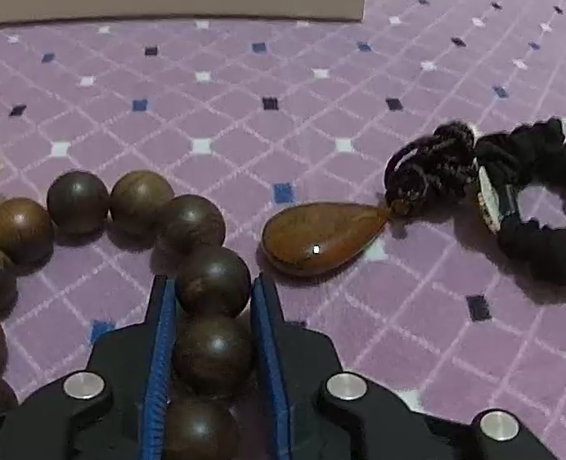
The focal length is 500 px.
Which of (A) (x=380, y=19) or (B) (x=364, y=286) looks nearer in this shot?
(B) (x=364, y=286)

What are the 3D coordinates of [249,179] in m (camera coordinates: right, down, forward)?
(-0.011, -0.017, 0.171)

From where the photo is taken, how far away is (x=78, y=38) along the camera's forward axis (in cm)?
23.5

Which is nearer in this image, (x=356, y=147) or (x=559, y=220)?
(x=559, y=220)

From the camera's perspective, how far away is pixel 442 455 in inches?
2.80

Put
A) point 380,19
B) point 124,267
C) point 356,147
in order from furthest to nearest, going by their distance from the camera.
point 380,19, point 356,147, point 124,267

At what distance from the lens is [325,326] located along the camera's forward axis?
0.14 m

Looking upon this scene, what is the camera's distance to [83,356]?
0.12 meters

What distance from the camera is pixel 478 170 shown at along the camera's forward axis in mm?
152

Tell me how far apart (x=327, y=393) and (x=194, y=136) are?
0.420 feet

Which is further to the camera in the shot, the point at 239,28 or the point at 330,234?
the point at 239,28

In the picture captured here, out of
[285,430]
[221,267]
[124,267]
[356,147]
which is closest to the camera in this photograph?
[285,430]

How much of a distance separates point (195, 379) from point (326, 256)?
52 mm

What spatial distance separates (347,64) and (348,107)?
0.115 ft

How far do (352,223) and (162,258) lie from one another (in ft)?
0.19

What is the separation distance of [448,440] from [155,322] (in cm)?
6.1

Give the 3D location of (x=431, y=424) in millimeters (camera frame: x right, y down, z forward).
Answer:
(25, 33, 78)

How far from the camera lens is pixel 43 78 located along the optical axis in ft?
0.69

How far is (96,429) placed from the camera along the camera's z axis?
72 millimetres

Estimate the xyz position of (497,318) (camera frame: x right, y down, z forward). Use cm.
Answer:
(6.3, 2.7, 13.6)

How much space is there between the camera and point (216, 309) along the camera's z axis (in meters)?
0.12

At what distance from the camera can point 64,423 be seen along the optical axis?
0.222ft

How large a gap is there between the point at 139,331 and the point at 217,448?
0.03m
